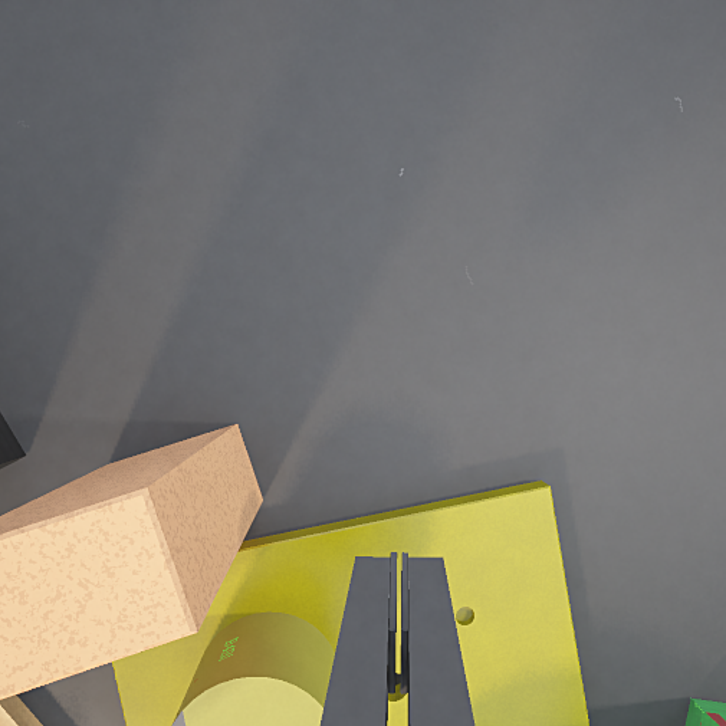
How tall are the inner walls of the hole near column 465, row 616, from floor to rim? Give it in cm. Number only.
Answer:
0.3
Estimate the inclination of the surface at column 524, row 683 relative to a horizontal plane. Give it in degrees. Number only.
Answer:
0
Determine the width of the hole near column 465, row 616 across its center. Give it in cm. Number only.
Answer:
0.6
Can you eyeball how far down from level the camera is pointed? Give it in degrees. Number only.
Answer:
87
